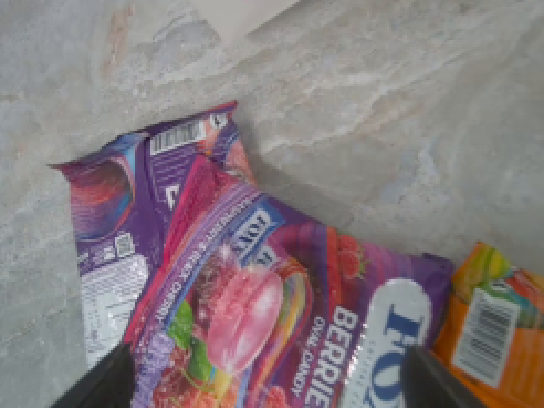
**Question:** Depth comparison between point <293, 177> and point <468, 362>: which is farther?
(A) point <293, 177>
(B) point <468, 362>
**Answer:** A

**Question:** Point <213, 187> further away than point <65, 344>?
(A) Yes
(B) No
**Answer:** B

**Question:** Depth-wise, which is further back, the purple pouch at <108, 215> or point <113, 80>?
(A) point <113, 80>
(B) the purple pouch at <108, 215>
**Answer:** A

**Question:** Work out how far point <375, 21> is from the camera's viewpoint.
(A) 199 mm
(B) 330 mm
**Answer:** A

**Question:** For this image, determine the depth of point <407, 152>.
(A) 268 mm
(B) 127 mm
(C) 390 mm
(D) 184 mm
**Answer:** D

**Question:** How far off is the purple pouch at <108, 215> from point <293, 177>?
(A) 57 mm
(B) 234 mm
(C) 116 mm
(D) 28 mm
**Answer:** C

